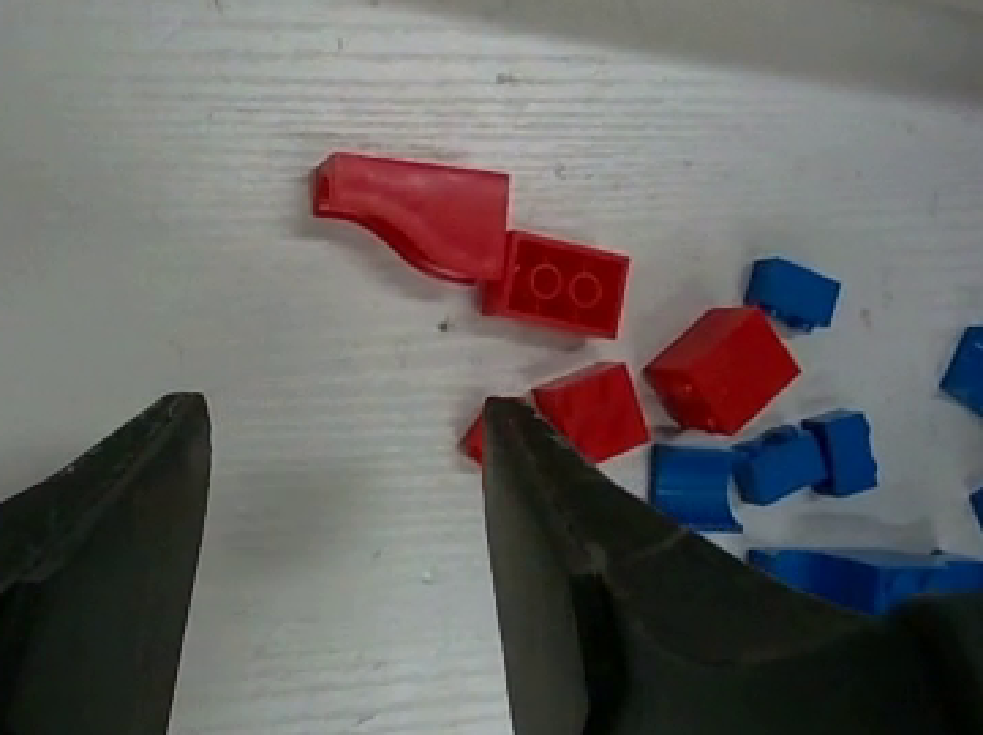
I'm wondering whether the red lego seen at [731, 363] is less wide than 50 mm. Yes
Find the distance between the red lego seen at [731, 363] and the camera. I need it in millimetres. Approximately 198 mm
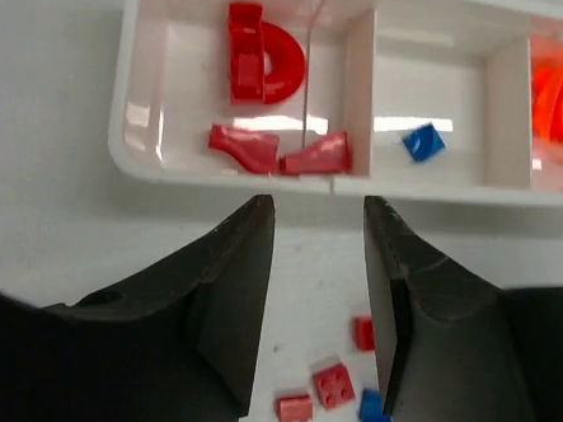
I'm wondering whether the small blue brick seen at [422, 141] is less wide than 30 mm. Yes
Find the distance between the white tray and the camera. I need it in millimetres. Approximately 275 mm
